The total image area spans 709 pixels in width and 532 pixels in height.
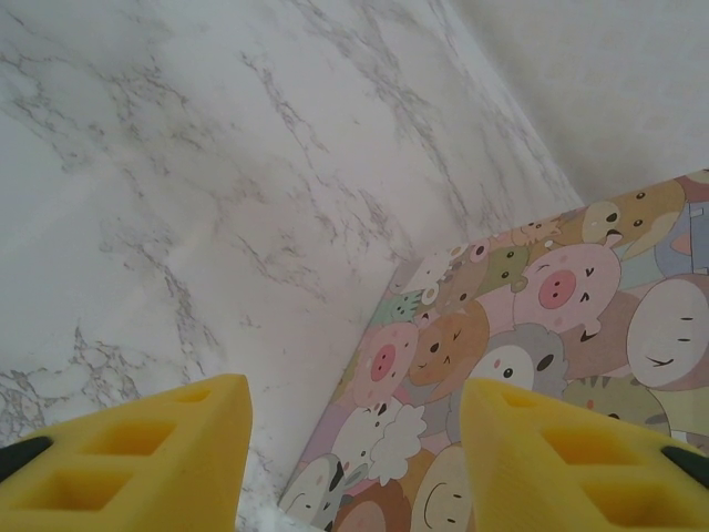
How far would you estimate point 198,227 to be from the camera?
0.914 ft

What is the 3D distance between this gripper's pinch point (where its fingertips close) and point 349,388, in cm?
21.8

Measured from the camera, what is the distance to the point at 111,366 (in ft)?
0.759

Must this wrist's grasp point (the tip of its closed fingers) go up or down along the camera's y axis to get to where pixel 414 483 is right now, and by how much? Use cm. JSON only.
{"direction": "down", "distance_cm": 7.6}

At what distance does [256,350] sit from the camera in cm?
28.4

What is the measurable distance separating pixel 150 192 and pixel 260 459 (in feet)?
0.590

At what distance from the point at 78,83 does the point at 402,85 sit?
0.976 feet

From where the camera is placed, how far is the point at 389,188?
0.397m

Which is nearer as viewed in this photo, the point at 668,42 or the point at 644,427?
the point at 644,427

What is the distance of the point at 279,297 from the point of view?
0.304 meters

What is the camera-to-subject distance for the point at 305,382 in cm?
30.1

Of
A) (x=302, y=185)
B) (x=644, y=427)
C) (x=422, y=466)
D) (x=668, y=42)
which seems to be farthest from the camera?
(x=668, y=42)

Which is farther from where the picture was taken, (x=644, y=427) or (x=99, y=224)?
(x=99, y=224)

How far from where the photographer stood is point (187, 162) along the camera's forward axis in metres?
0.283

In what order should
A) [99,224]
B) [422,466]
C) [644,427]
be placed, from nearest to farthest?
[644,427]
[422,466]
[99,224]

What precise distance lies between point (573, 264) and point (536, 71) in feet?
1.497

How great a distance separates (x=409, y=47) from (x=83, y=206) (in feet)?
1.216

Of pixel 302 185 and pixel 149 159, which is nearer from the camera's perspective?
pixel 149 159

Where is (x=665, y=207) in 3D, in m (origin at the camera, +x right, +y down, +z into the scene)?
(0.156, -0.028, 0.213)

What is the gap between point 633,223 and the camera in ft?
0.726

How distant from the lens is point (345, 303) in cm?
33.8

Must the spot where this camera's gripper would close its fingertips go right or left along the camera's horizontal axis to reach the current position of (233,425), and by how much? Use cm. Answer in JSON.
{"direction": "left", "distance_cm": 2.4}

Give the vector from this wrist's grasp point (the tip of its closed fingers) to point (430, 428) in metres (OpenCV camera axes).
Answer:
(0.040, 0.055, 0.130)

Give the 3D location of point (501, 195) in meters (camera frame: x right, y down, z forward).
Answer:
(0.177, -0.083, 0.513)

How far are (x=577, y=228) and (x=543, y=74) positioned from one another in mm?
428

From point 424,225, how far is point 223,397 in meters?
0.356

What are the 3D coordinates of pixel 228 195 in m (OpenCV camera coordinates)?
(-0.085, -0.048, 0.297)
